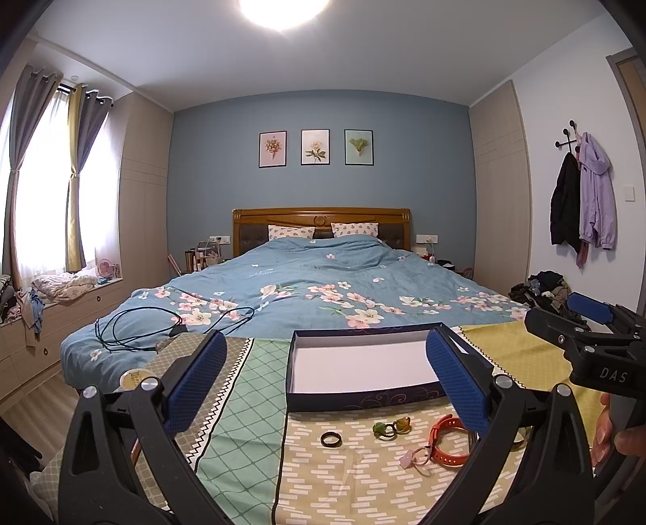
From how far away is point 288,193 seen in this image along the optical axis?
2.486m

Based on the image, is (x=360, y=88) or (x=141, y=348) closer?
(x=141, y=348)

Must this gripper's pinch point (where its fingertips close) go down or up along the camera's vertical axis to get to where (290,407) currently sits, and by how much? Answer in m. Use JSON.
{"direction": "down", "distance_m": 0.147}

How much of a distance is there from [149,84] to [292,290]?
101.61 inches

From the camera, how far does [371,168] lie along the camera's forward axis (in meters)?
2.430

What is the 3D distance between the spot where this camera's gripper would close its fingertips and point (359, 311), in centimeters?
66.6

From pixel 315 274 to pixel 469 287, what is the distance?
2.587ft

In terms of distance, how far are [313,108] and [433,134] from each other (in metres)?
1.367

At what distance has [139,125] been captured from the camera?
177.5 centimetres

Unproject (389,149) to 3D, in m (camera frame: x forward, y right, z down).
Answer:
(2.394, 0.667, -1.176)

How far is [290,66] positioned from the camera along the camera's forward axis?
181.3 centimetres

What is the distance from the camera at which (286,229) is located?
91.51 inches

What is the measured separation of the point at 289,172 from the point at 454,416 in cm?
253.8

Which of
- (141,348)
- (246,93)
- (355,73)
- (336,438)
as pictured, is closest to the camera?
(336,438)

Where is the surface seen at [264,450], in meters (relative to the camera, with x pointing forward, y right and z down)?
(0.199, -0.065, 0.199)

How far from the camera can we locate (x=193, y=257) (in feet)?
7.588

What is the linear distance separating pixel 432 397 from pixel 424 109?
295.8 cm

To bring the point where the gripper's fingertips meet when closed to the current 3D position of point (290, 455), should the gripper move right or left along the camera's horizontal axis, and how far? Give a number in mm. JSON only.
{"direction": "left", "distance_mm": 36}

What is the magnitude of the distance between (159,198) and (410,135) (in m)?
2.917

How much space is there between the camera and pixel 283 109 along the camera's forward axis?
234.8 cm

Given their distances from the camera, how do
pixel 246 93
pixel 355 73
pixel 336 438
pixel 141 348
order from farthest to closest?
pixel 246 93 > pixel 355 73 > pixel 141 348 > pixel 336 438

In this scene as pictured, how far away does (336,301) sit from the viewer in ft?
2.728

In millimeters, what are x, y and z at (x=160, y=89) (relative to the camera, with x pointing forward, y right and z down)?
(1712, -1750, -1802)

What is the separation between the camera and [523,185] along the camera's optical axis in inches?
63.23

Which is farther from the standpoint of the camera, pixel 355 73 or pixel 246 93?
pixel 246 93

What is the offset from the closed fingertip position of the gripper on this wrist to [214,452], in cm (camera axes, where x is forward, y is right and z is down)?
(5.2, -11.7, 16.7)

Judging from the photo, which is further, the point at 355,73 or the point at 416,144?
the point at 416,144
